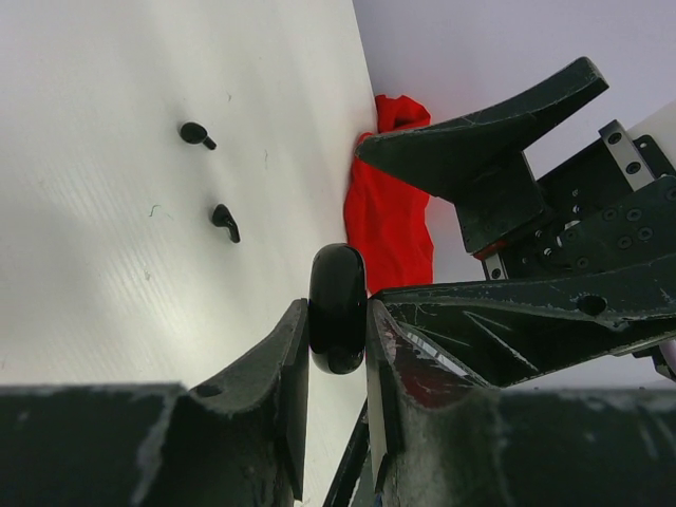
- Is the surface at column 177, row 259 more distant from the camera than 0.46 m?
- No.
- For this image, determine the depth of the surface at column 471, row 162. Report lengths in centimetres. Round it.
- It's roughly 22 cm from the lens.
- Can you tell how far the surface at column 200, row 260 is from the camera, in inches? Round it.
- About 11 in.
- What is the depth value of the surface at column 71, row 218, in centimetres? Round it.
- Looks like 19 cm.
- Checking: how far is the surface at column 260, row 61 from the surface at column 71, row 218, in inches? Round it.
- It's about 9 in.
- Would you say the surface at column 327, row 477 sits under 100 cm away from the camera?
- Yes.
